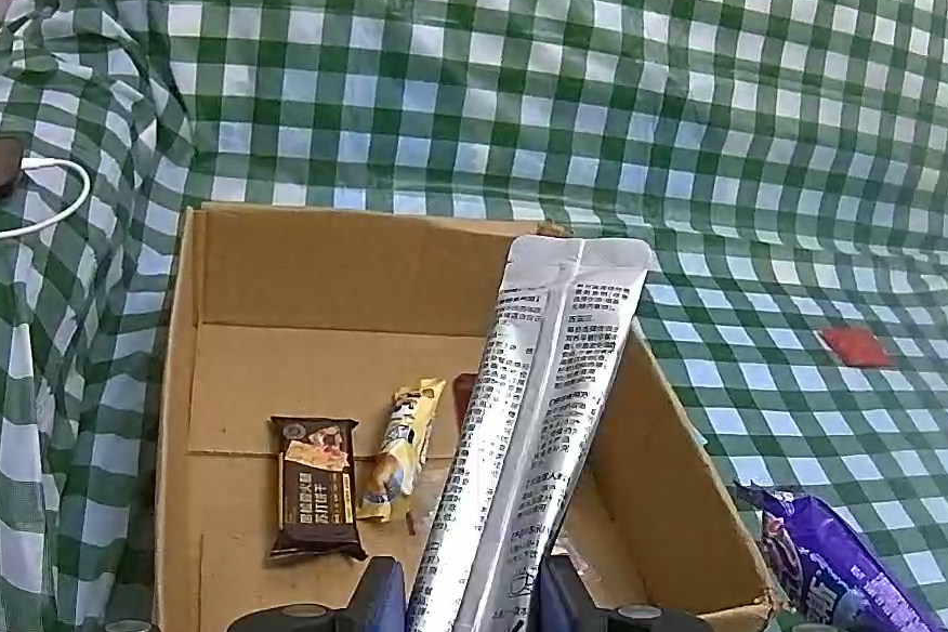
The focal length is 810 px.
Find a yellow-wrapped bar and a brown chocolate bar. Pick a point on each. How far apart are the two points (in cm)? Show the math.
Yellow-wrapped bar: at (402, 449), depth: about 49.3 cm
Brown chocolate bar: at (313, 487), depth: about 46.2 cm
Offset across the image: about 5.4 cm
Depth offset = 49.3 - 46.2 = 3.1 cm
Total distance = sqrt(offset across the image^2 + depth offset^2) = sqrt(5.4^2 + 3.1^2) = 6.2 cm
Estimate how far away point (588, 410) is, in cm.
14.4
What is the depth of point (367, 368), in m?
0.585
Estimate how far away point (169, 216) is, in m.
0.707
